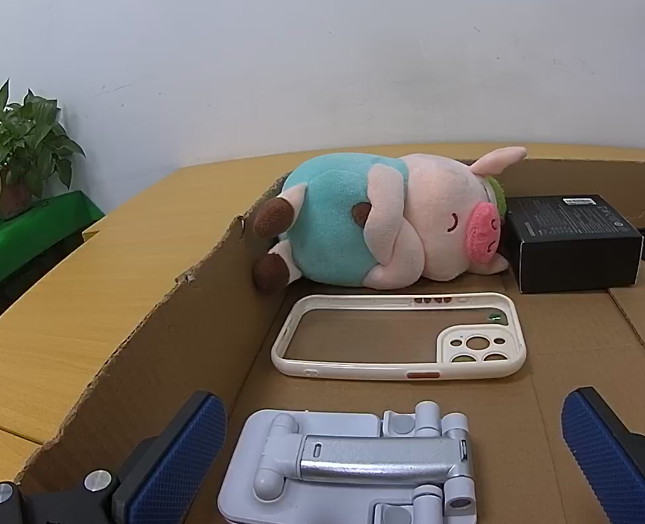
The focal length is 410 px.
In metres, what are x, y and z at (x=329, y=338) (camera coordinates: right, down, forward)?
(0.004, 0.049, 0.260)

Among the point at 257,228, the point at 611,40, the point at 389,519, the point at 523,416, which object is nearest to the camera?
the point at 389,519

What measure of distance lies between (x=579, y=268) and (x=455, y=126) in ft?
2.120

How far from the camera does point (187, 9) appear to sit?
2.559 ft

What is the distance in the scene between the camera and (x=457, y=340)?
0.236m

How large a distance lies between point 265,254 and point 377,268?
0.259 feet

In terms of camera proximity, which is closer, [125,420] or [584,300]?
[125,420]

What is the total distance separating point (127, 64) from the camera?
85.4 centimetres

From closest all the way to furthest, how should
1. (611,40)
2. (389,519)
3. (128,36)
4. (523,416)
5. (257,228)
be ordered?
(389,519)
(523,416)
(257,228)
(611,40)
(128,36)

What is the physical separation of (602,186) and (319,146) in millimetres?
659

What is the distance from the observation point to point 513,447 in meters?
0.162

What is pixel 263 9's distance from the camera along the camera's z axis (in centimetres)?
76.5

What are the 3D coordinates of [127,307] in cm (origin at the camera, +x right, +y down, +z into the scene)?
(-18.5, 4.1, 35.0)

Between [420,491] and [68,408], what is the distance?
0.796 feet

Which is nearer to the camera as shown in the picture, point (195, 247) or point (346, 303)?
point (346, 303)

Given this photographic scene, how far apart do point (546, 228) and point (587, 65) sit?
0.729 metres

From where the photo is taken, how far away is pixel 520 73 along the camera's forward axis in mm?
737

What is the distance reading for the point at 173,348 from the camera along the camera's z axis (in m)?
0.175

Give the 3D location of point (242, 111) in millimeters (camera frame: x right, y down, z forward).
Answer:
(-192, -341, 878)

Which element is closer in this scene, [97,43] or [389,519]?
[389,519]

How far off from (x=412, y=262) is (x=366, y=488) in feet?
0.546

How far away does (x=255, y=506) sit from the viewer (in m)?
0.144

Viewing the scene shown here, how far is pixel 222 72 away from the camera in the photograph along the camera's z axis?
842 millimetres
